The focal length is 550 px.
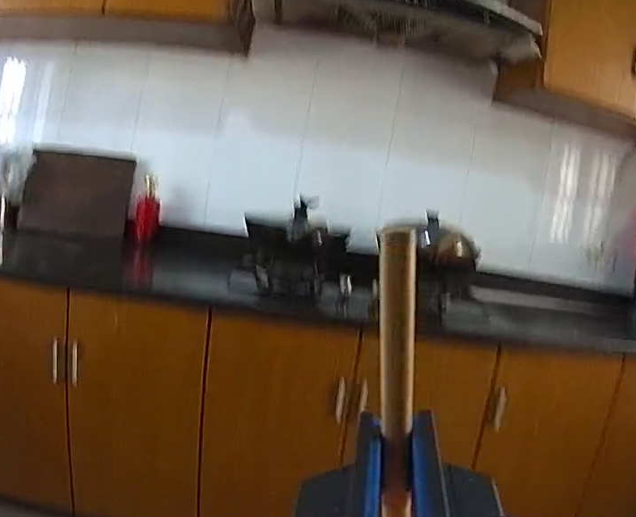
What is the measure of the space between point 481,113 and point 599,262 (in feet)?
2.460

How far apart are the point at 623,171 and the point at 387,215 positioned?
0.983m

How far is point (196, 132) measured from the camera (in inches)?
71.80

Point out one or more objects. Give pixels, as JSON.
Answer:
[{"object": "wooden chopstick", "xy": [397, 354]}]

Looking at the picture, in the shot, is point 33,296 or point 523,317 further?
point 523,317

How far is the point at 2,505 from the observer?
136.8 cm

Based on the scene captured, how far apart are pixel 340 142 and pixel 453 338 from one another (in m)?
0.824

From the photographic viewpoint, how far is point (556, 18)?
1469 mm

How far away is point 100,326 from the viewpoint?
130.6cm

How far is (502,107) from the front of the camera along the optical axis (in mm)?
1867

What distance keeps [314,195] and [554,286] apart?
0.957m

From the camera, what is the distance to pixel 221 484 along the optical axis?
138.5 cm

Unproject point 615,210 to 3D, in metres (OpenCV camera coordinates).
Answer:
(1.160, -0.207, 1.935)

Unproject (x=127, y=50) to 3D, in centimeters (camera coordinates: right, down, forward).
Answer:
(-69.5, -74.0, 178.2)

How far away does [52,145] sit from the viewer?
1792 mm

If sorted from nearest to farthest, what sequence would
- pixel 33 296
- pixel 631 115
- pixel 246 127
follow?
pixel 33 296, pixel 631 115, pixel 246 127

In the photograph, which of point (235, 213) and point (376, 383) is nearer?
point (376, 383)

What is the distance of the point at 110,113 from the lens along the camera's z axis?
1.803 meters
